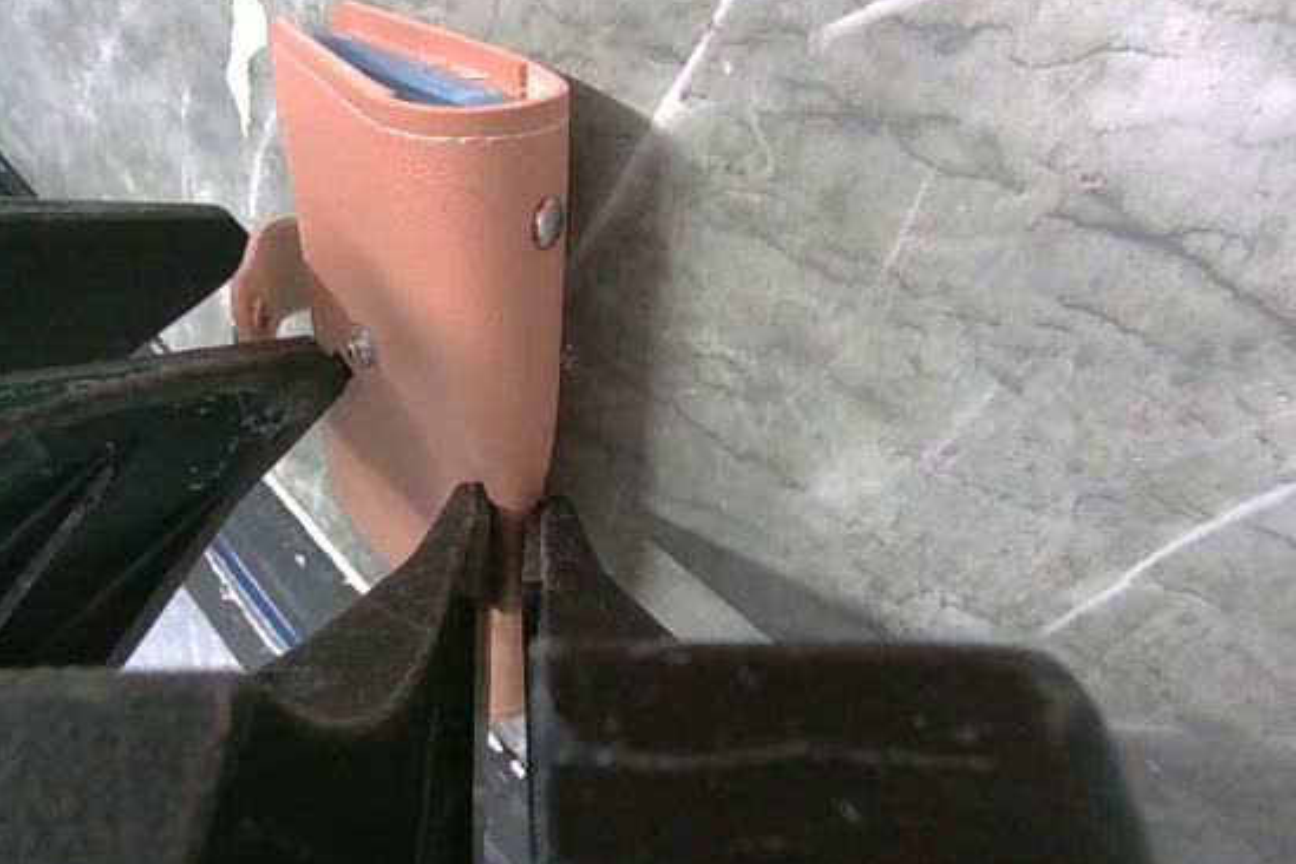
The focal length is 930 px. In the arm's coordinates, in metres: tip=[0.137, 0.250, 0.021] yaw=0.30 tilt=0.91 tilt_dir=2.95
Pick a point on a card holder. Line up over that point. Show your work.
Card holder: at (423, 131)
Spot straight below the gripper: (595, 471)
Gap right in the picture: about -0.004 m
Gap up in the picture: about 0.060 m
Picture right, in the arm's axes = (cos(yaw), sin(yaw)) = (cos(0.30), sin(0.30)) = (0.955, 0.296)
Picture up, in the arm's axes = (-sin(yaw), cos(yaw)) = (-0.296, 0.955)
Move = gap right * picture right + gap up * picture up = -0.004 * (0.955, 0.296) + 0.060 * (-0.296, 0.955) = (-0.022, 0.056) m
New position = tip + move = (0.137, 0.250) + (-0.022, 0.056) = (0.115, 0.306) m
Distance to move = sqrt((-0.022)^2 + 0.056^2) = 0.060 m
Lined up already (within 0.02 m)? 0.060 >= 0.02, so no
